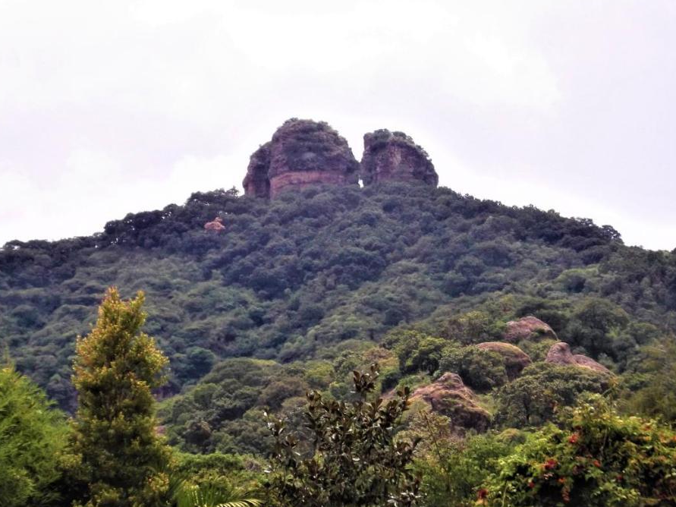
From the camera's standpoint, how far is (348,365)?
112ft

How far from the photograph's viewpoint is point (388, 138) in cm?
7859

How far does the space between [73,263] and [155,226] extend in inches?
299

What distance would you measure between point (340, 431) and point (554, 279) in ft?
147

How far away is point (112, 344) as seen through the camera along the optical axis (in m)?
12.7

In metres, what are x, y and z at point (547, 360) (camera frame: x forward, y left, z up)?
(29.19, -6.98, -3.58)

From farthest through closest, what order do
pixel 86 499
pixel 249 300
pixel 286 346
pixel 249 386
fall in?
pixel 249 300 → pixel 286 346 → pixel 249 386 → pixel 86 499

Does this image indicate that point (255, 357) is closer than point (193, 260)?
Yes

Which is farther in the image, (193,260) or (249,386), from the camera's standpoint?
(193,260)

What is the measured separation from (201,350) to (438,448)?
35.1m

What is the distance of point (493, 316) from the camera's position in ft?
126

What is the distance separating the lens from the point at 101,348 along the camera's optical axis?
1270 centimetres

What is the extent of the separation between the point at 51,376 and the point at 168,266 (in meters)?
20.6

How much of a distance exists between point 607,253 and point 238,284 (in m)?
24.5

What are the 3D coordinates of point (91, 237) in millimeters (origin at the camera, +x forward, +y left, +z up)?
(65451, 18545, 1170)

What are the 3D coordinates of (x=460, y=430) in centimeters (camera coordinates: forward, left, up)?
(2432, -339, -492)

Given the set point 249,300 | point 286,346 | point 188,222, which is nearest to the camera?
point 286,346

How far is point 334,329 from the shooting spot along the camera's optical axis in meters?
46.6

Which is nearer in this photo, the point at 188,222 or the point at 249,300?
the point at 249,300

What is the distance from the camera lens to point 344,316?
49.3 m

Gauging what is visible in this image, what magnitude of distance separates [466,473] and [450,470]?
0.25 meters

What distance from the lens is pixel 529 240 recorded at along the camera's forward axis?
197 feet

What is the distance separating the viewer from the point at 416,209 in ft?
226
